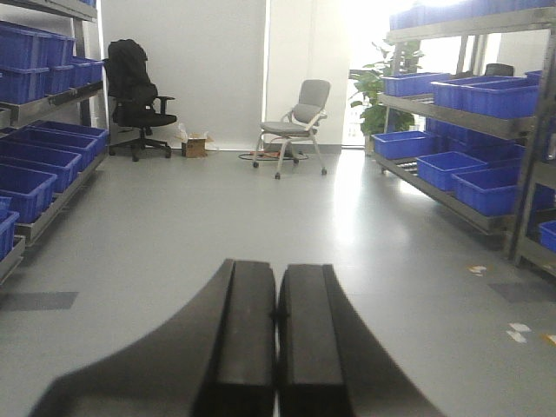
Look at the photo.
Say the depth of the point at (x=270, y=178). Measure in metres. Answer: 3.870 m from the camera.
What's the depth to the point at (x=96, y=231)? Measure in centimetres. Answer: Estimated at 256.8 cm.
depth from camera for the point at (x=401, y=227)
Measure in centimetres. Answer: The depth is 278.6 cm.
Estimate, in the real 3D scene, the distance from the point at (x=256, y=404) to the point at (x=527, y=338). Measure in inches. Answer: Just about 76.8 in.
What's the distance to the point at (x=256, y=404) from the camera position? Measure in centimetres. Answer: Maybe 7.4 cm.
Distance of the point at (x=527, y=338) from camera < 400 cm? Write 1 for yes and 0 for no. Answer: 1
